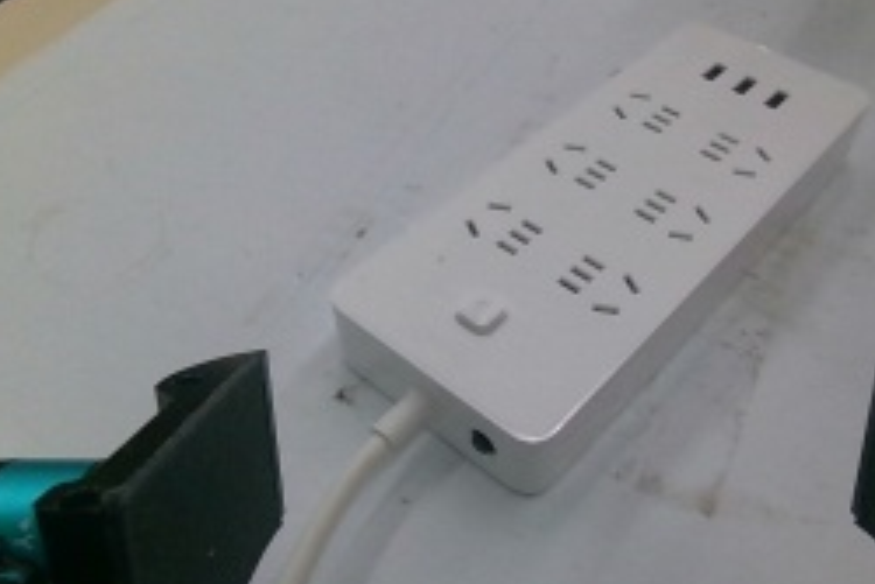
Q1. What gripper opening do I need for the power strip?
[A] 5.1 centimetres [B] 9.2 centimetres
A1. B

Q2. How far is the power strip from me, looking through this camera?
[A] 36.2 centimetres [B] 56.6 centimetres [C] 23.1 centimetres [D] 88.7 centimetres
A2. C

